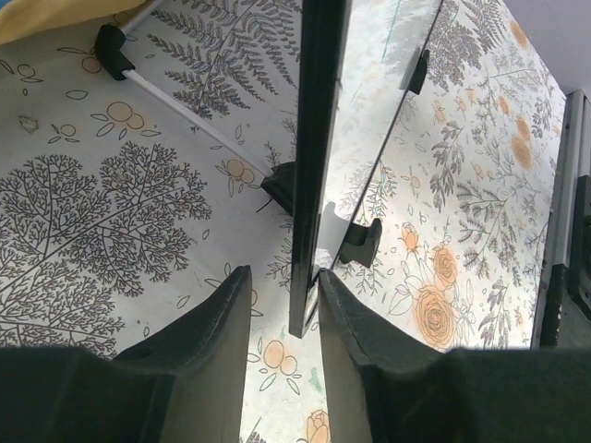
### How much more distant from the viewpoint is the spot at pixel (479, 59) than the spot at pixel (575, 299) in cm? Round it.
~6cm.

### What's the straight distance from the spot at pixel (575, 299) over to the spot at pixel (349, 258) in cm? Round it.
~30cm.

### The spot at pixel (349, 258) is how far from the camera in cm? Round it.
~22cm.

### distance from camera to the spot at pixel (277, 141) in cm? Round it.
~23cm.

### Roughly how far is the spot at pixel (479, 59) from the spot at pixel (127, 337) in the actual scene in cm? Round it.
~45cm.

